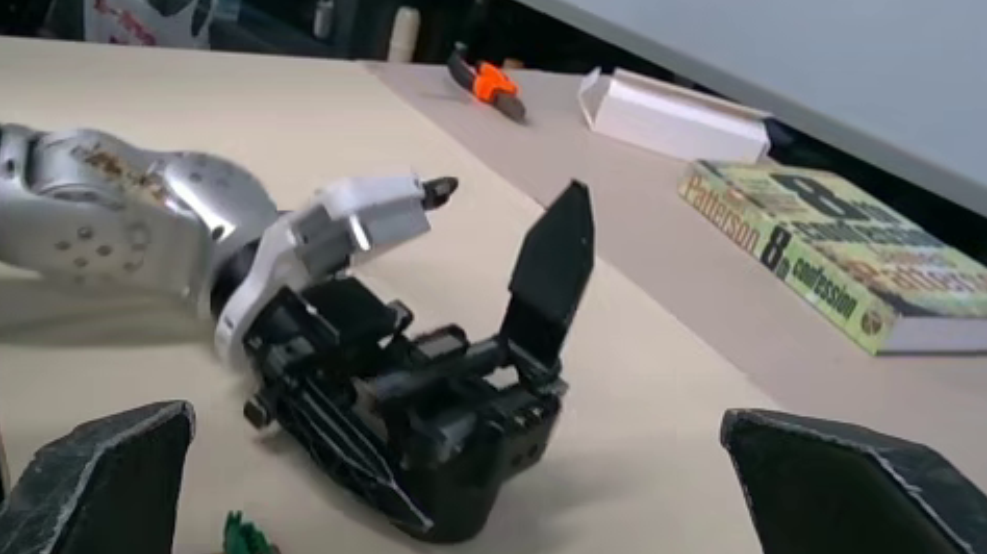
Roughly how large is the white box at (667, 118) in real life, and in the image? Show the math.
True size ≈ 18.8 cm
Edge pixels: (580, 92), (768, 149)
Apparent size = √((768 - 580)² + (149 - 92)²) = 196 px
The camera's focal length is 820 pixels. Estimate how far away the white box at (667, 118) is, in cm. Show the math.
Depth = focal length × true size / apparent size = 820 × 18.8 / 196 = 78.7 cm
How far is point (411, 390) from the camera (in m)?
0.277
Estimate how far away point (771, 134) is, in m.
1.020
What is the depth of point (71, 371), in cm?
33.8
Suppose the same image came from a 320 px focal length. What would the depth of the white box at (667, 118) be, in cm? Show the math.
Depth = focal length × true size / apparent size = 320 × 18.8 / 196 = 30.7 cm
